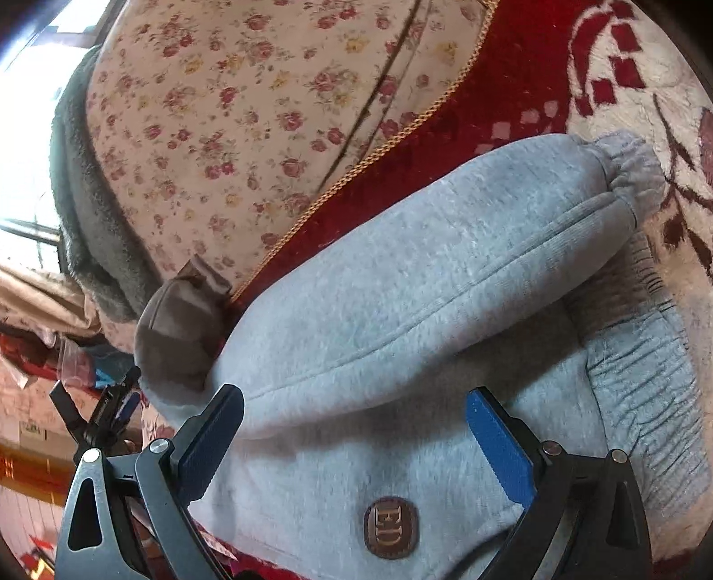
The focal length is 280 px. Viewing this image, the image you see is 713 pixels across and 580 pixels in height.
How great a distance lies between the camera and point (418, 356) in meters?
0.110

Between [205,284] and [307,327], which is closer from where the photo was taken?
[307,327]

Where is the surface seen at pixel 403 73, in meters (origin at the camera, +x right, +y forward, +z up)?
(0.050, 0.225, 0.232)

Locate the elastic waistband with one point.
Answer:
[641, 394]

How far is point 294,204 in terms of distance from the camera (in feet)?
1.126

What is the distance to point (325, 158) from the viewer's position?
0.301 m

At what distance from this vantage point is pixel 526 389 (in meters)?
0.102

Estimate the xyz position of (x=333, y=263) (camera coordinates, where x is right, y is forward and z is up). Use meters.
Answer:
(-0.016, 0.185, 0.018)

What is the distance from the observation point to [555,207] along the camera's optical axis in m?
0.079

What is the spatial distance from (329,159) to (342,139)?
30 millimetres

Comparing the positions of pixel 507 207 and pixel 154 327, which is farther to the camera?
pixel 154 327

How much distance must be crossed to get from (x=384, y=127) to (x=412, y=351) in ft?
0.863

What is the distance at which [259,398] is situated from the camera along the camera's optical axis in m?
0.177

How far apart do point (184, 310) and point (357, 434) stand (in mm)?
384

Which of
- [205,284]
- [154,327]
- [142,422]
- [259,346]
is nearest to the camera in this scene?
[259,346]

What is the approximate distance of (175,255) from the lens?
1.441 ft

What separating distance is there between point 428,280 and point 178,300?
42.0 cm

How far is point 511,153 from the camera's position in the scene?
0.102 metres
